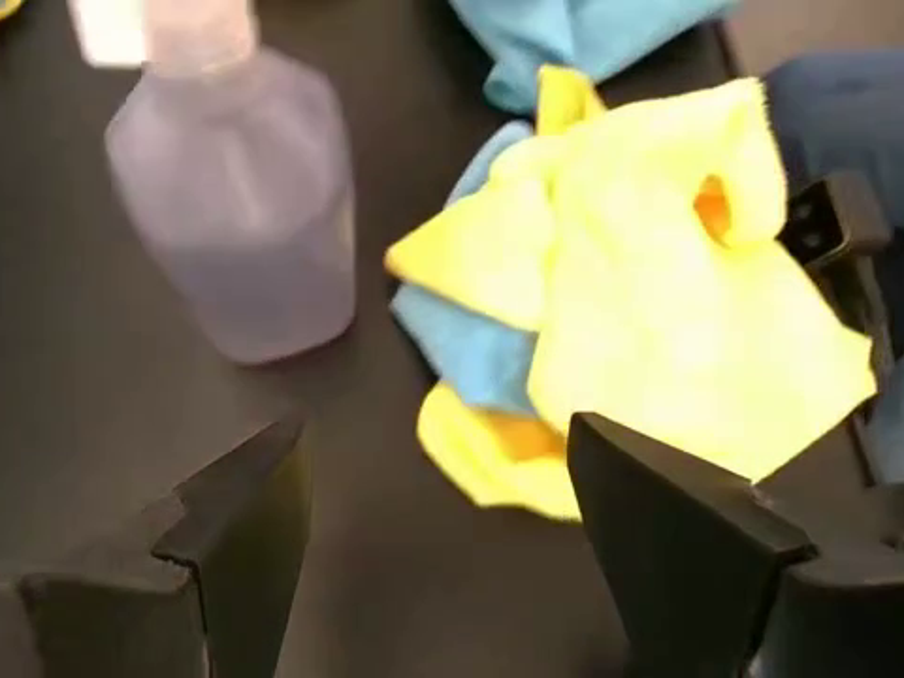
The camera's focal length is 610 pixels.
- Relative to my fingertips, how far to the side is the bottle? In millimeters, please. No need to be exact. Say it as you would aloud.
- Left: sixty-two millimetres.
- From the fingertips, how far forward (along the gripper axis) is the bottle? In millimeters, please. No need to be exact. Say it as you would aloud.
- One hundred twenty-six millimetres.
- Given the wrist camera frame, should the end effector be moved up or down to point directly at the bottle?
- Up.
